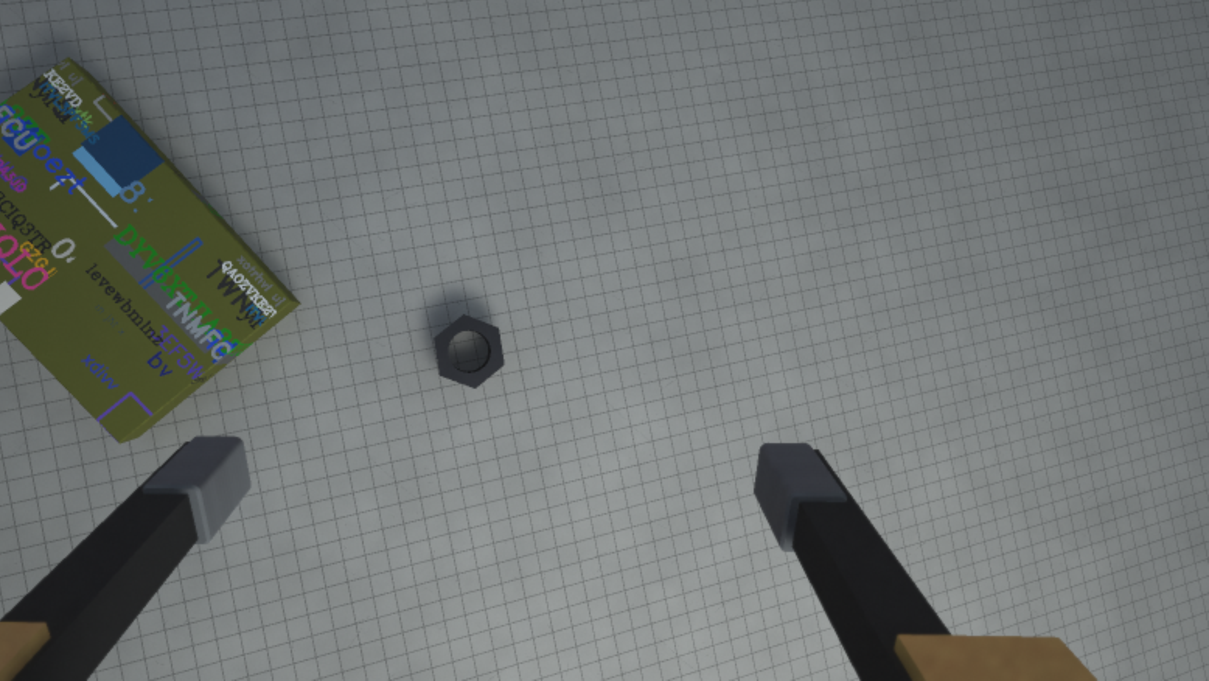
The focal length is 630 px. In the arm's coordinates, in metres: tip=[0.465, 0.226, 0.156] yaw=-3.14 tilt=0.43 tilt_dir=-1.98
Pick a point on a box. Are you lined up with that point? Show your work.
Box: at (92, 249)
Going straight down, the gripper lands at: (459, 382)
Offset right in the image ≈ -0.195 m
Offset up in the image ≈ 0.069 m
Image right, in the arm's axes = (cos(yaw), sin(yaw)) = (cos(-3.14), sin(-3.14)) = (-1.000, -0.002)
Image up, in the arm's axes = (-sin(yaw), cos(yaw)) = (0.002, -1.000)
Move = offset right · image right + offset up · image up = -0.195 · (-1.000, -0.002) + 0.069 · (0.002, -1.000) = (0.195, -0.069) m
Target = tip + move = (0.465, 0.226) + (0.195, -0.069) = (0.660, 0.157) m
Length of the move = √(0.195² + (-0.069)²) = 0.207 m
Lined up (within 0.02 m)? 0.207 ≥ 0.02, so no
